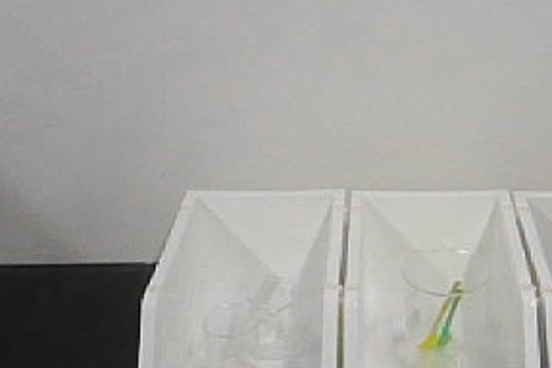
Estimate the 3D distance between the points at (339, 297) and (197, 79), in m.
0.292
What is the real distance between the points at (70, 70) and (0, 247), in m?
0.224
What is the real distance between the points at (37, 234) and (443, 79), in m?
0.460
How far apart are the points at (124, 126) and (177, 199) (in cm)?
9.3
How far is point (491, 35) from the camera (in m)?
0.920
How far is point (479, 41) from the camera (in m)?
0.922
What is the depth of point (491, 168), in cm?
97.6
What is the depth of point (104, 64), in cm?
92.2
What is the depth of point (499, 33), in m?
0.918
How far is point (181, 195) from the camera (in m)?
0.977
